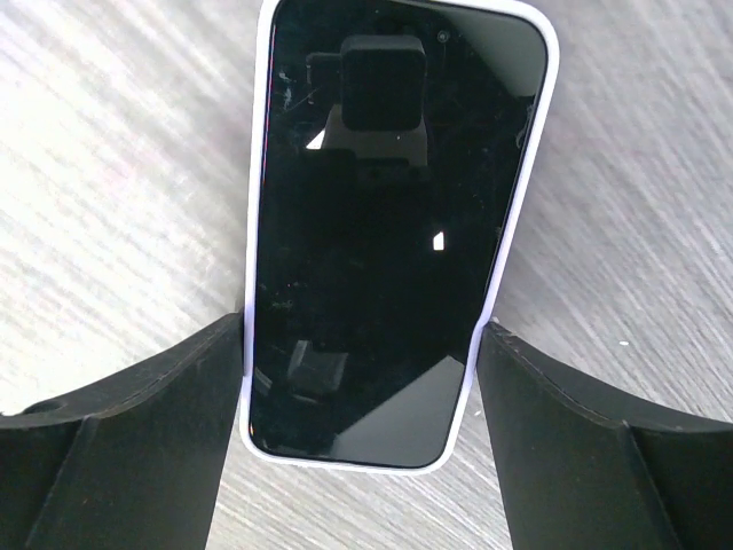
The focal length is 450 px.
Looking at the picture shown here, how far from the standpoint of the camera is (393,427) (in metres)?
0.154

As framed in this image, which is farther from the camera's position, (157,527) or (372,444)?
(372,444)

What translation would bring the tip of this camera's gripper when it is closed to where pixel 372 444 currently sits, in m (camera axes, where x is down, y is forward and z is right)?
(0.041, 0.007, 0.004)

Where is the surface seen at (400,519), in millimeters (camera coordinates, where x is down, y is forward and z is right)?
(104, 189, 14)

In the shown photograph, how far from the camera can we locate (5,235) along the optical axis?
0.444ft

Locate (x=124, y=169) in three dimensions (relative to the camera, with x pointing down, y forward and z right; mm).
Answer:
(-30, 128, -70)

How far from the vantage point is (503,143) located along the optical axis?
11.8 centimetres

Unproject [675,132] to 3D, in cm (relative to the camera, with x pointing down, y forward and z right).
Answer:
(-4.1, 12.8, 8.9)

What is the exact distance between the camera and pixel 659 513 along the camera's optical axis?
0.191 ft

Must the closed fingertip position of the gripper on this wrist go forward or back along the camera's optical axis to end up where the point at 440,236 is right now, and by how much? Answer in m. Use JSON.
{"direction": "back", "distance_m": 0.022}

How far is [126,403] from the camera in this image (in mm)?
77

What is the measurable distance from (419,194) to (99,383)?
8.8 cm

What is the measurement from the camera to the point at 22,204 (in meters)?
0.132

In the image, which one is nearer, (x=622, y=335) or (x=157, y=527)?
(x=157, y=527)

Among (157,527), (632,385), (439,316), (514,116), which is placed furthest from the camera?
(632,385)

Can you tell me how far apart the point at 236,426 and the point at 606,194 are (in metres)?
0.149

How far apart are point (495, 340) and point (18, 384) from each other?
0.537 ft

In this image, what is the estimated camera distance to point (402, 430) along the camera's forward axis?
0.155 metres

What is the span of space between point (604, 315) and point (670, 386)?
44 millimetres

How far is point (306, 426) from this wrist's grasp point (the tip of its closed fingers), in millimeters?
39

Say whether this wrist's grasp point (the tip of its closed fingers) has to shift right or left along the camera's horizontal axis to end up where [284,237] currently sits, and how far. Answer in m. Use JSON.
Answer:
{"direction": "left", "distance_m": 0.021}

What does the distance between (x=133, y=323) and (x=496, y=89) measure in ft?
0.434

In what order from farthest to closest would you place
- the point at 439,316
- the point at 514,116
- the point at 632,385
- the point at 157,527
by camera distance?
1. the point at 632,385
2. the point at 439,316
3. the point at 514,116
4. the point at 157,527

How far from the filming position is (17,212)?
0.133 metres

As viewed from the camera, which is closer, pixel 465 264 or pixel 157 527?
pixel 157 527

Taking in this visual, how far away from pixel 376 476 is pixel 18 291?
0.143 meters

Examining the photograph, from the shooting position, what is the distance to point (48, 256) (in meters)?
0.138
